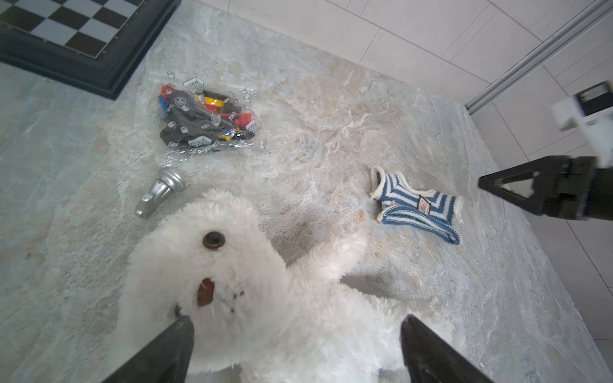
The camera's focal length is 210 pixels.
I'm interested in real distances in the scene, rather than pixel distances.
From the spot at pixel (x=317, y=94) to the spot at pixel (x=504, y=46) it is 570 millimetres.
The Euclidean distance from the spot at pixel (x=142, y=30) to the spot at pixel (x=324, y=349) measures 417 millimetres.
A straight line from the spot at pixel (x=174, y=30) to the spot at pixel (x=499, y=231) would be 740 millimetres long.
Of the spot at pixel (x=499, y=231) and the spot at pixel (x=322, y=352), the camera is closer to the spot at pixel (x=322, y=352).
Of the spot at pixel (x=142, y=30) and the spot at pixel (x=174, y=30), the more remote from the camera is the spot at pixel (x=174, y=30).
The spot at pixel (x=504, y=46) appears at a camera distance of 572 millimetres.
The distance between the lens and the spot at pixel (x=324, y=349) is 157 millimetres.
